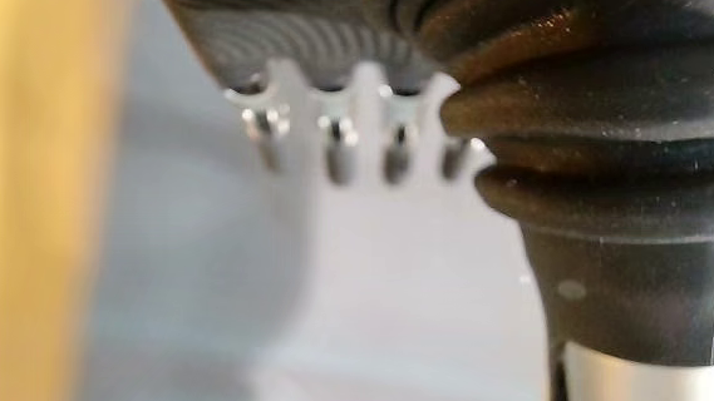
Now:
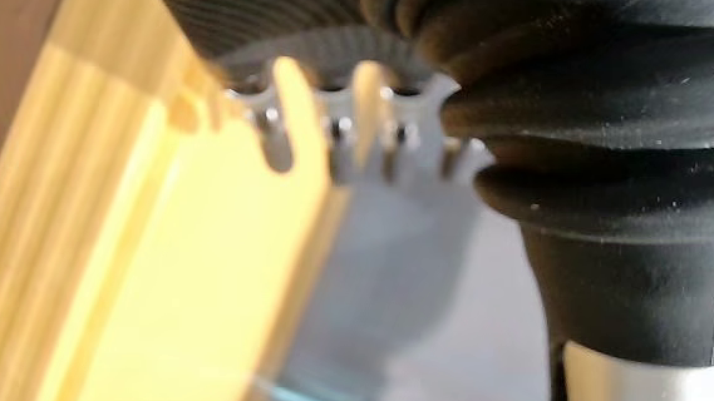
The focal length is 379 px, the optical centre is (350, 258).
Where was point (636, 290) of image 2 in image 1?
on the gripper
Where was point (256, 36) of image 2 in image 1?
on the gripper
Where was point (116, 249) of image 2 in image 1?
out of view
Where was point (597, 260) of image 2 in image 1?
on the gripper
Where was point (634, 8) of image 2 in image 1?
on the gripper
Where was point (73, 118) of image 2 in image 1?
out of view
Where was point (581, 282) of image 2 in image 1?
on the gripper
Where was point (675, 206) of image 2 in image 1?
on the gripper
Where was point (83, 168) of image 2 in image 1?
out of view
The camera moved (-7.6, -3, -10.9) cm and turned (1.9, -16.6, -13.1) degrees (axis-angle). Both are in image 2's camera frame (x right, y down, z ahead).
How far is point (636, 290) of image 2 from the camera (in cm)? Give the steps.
Same point in image 1: it moves with the camera, so can't triangulate
Depth by eye ≈ 6.3 cm
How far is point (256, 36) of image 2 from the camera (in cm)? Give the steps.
Same point in image 1: it moves with the camera, so can't triangulate
Depth by eye ≈ 8.3 cm
